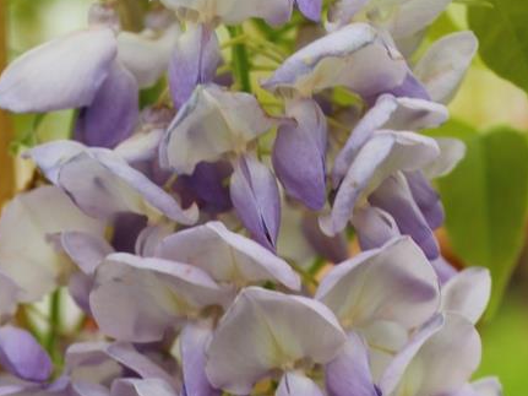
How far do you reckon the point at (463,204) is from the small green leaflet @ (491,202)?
0.6 cm

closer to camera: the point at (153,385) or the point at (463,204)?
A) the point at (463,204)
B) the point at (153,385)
B) the point at (153,385)

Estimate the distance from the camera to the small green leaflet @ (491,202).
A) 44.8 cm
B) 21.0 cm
A) 44.8 cm

